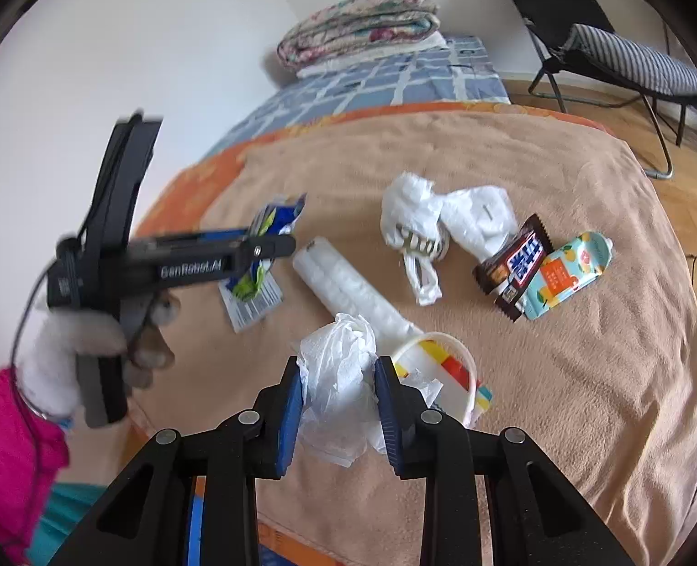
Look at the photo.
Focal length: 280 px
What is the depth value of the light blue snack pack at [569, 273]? 0.164m from the camera.
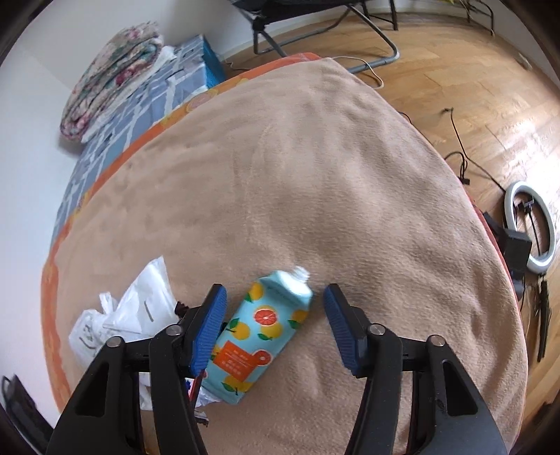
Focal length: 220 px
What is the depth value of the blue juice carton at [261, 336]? 0.115m from the camera.
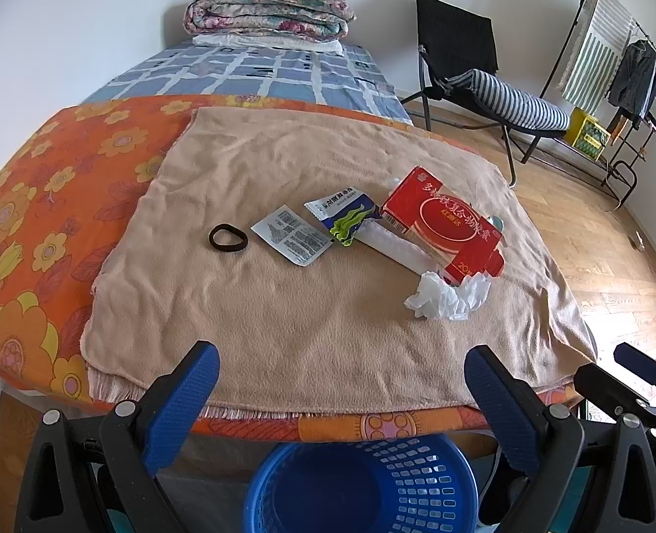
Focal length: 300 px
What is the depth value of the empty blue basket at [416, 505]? 0.322m from the camera.
